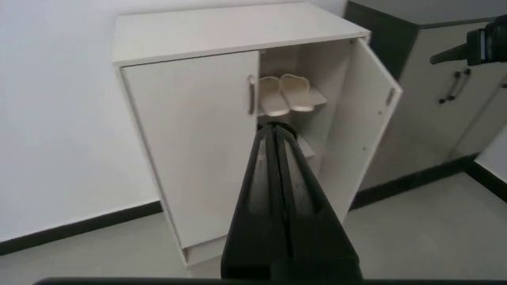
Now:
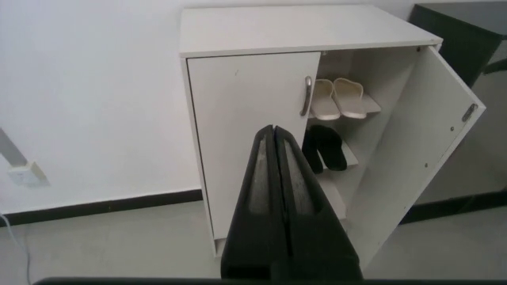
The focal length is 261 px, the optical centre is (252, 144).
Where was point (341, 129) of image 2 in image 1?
[294, 123]
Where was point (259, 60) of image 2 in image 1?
[198, 63]
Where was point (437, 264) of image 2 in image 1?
[396, 238]
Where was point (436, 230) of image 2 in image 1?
[393, 207]
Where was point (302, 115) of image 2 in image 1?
[250, 113]
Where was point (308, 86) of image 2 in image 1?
[252, 85]
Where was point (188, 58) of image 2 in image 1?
[123, 67]
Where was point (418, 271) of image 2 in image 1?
[380, 247]
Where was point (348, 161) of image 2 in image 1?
[305, 153]
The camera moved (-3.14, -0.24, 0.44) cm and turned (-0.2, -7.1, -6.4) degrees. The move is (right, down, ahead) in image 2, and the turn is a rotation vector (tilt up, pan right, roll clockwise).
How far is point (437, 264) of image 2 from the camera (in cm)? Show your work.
Same point in image 1: (396, 238)
Lens distortion: small
Without the rotation = (396, 238) rotated by (0.2, 7.1, 6.4) degrees = (428, 263)
Disparity in x = 428 - 437 = -9 px, too small to triangulate
Depth by eye: about 94.8 cm
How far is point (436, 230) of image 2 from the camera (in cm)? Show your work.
Same point in image 1: (393, 207)
Lens distortion: small
Without the rotation = (393, 207) rotated by (0.2, 7.1, 6.4) degrees = (429, 229)
Disparity in x = 429 - 436 = -7 px, too small to triangulate
Depth by eye: about 103.2 cm
